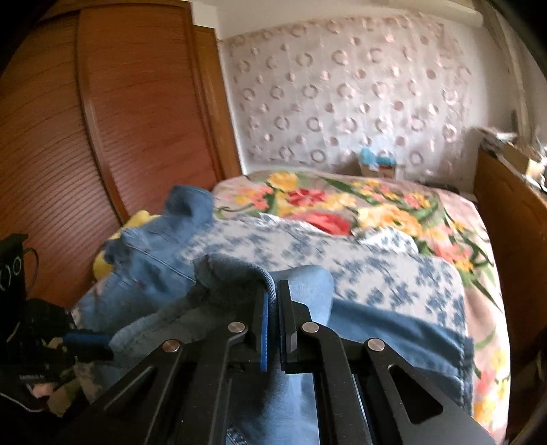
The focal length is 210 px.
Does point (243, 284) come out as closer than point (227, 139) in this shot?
Yes

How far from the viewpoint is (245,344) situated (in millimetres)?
73

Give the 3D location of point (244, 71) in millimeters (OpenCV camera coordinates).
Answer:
(-260, -1502, 1517)

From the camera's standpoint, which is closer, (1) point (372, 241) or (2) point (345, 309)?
(2) point (345, 309)

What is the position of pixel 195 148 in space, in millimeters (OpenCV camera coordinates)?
(-412, -462, 1024)

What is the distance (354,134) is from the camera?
150.4 centimetres

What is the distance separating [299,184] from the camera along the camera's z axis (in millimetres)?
1140

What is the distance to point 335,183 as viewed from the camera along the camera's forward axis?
108.9 centimetres

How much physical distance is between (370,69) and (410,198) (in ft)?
3.544

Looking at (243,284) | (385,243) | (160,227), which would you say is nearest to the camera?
(243,284)

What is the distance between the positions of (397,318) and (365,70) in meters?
1.716

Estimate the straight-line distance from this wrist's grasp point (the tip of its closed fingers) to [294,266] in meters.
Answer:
0.196

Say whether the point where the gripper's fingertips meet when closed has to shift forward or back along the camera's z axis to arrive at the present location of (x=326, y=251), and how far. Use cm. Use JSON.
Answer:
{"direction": "forward", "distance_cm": 20.8}

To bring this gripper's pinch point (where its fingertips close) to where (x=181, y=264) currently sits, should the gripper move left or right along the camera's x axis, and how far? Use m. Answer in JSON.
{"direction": "left", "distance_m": 0.130}

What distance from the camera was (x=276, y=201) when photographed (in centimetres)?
101.9

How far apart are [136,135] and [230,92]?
139.0 cm

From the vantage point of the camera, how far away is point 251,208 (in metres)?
0.950

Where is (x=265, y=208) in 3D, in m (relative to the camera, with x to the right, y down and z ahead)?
(-0.034, -0.122, 0.966)

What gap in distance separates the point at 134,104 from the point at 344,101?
4.774 ft

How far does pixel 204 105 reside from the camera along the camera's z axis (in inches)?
38.65

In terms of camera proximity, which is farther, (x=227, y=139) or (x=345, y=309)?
(x=227, y=139)

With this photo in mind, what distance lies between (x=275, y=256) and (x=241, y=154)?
1.990 metres

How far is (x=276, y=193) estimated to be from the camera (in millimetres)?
1080

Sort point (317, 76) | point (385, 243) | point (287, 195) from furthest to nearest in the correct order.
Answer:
point (317, 76)
point (287, 195)
point (385, 243)

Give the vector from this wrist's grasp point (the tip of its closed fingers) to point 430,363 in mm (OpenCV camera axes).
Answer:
(169, 102, 21)

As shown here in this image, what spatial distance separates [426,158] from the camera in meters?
1.276

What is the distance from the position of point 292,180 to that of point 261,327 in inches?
45.53
